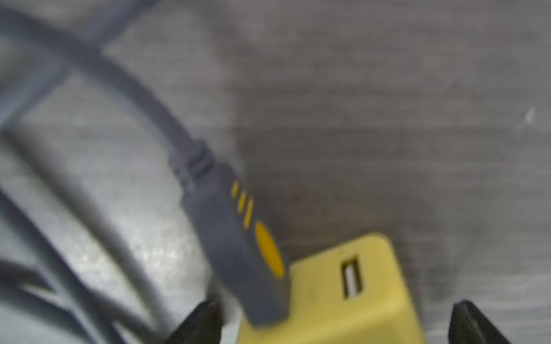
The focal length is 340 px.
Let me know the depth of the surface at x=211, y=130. It's 8.5 cm away.
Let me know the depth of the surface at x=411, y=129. It's 8.1 cm away.
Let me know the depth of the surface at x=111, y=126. It's 8.7 cm away.
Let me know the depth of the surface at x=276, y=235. It's 9.7 cm away.
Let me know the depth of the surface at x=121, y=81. It's 7.4 cm away.
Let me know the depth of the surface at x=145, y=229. It's 9.9 cm away.
